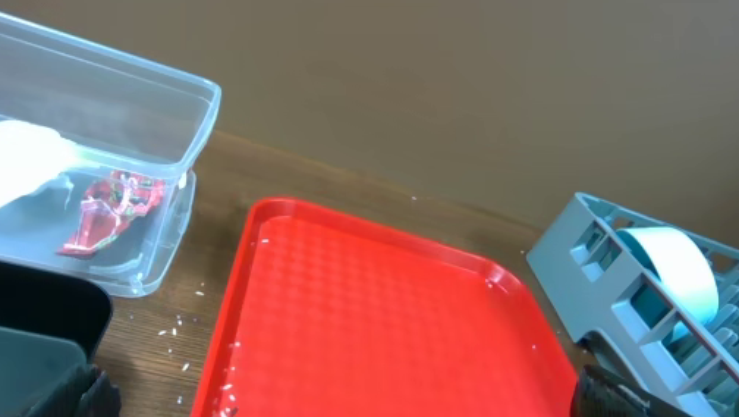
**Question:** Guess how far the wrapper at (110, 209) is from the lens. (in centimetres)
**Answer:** 31.5 cm

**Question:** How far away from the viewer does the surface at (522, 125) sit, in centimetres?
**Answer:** 62.1 cm

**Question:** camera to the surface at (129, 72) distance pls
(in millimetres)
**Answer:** 388 mm

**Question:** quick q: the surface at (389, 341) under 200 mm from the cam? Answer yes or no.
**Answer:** no

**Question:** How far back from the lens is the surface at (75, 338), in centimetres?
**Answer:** 26.1 cm

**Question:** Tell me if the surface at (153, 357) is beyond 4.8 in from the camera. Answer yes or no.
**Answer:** yes

